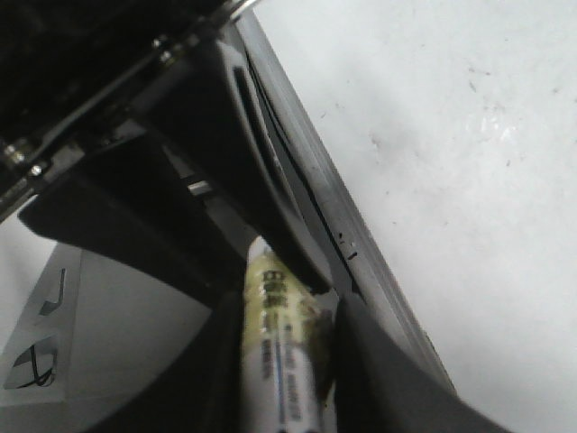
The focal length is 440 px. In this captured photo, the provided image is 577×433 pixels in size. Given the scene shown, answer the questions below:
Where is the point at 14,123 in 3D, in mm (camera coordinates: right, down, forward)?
(-68, -21, 109)

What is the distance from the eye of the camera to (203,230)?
5.22 inches

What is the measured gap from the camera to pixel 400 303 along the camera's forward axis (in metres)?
0.214

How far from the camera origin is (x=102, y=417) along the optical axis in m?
0.270

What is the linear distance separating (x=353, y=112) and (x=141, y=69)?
169mm

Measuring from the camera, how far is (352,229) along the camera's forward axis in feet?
0.781

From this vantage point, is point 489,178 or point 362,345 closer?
point 362,345

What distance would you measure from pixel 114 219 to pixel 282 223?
44mm

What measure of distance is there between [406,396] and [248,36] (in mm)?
300

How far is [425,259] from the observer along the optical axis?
8.27 inches

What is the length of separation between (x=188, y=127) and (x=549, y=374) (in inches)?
6.48

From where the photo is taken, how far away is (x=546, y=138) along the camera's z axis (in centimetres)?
17.8

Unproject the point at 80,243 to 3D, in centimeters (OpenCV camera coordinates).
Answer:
(-5.8, 1.0, 12.2)

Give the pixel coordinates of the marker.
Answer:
(275, 361)

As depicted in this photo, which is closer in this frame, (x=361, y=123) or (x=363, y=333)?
(x=363, y=333)

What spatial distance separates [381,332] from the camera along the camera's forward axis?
9.3 cm

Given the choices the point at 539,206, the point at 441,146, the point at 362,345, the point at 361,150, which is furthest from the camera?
the point at 361,150

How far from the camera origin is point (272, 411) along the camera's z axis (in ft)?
0.247
